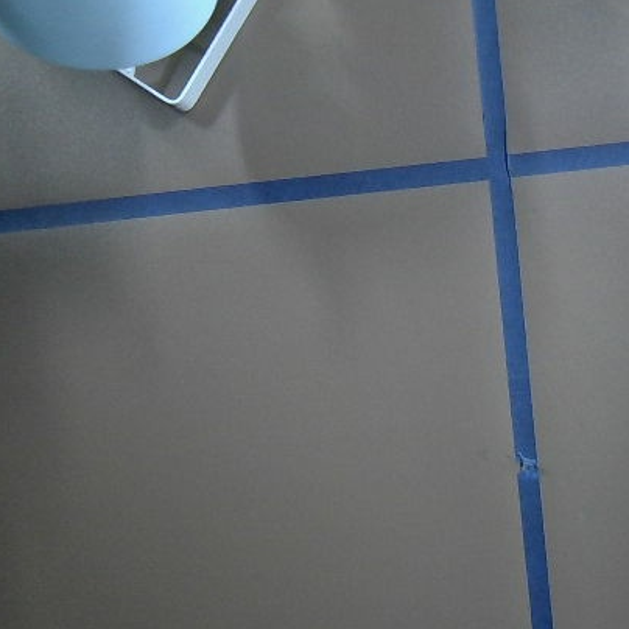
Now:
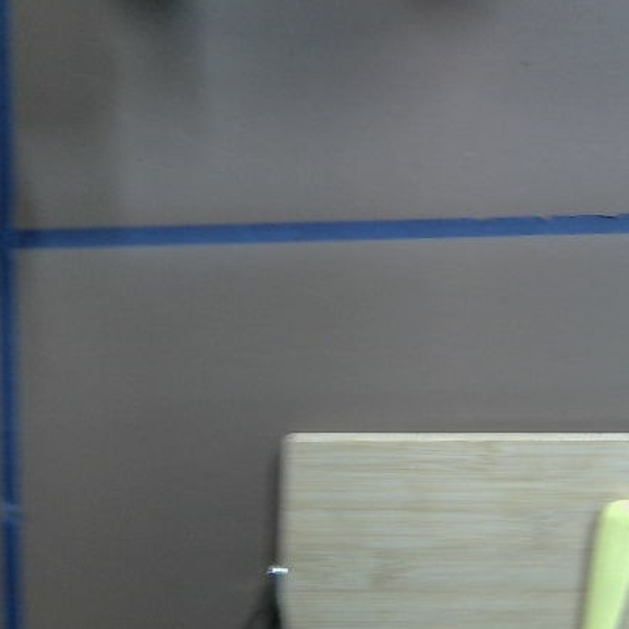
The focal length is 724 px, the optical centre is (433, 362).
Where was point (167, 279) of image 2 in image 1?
out of view
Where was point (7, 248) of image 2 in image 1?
[501, 176]
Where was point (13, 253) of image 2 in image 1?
[509, 180]
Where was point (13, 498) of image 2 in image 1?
[532, 452]
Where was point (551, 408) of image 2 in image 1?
out of view
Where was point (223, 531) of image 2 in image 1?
out of view
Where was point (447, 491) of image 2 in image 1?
out of view
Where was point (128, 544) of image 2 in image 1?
out of view
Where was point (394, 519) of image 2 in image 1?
out of view
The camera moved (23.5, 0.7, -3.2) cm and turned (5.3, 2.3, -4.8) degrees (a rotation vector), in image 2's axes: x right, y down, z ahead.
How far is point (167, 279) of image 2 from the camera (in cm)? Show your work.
Same point in image 1: out of view, so can't triangulate
Depth: about 36.1 cm
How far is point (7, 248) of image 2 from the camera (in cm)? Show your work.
Same point in image 1: (501, 176)
Lens distortion: small
Without the rotation = (501, 176) rotated by (-5.3, -2.3, 4.8) degrees = (483, 251)
Shift in x = 483 - 7 = 476 px
Pixels from centre = 483 - 433 = 50 px
Depth = (focal length * move right - pixels from centre * move ahead) / shift = (724 * 23.5 - 50 * (-3.2)) / 476 = (17014 - (-160)) / 476 = 17174 / 476 = 36.1 cm
